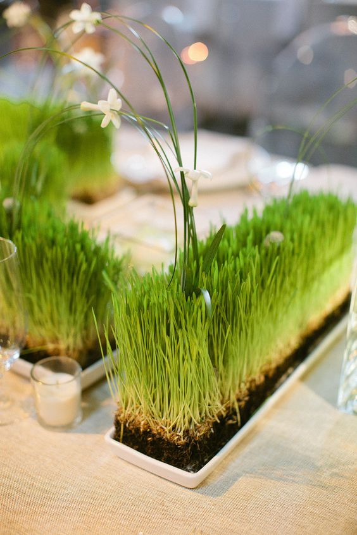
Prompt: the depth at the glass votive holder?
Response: 95.5 cm

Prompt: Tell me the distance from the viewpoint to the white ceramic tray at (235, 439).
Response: 93.8 cm

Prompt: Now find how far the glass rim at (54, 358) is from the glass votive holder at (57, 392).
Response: 5.9 cm

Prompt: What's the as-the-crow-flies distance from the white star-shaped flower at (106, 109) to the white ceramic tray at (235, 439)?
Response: 36.6 cm

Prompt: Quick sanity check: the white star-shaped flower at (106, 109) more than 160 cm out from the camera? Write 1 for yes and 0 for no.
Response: 0

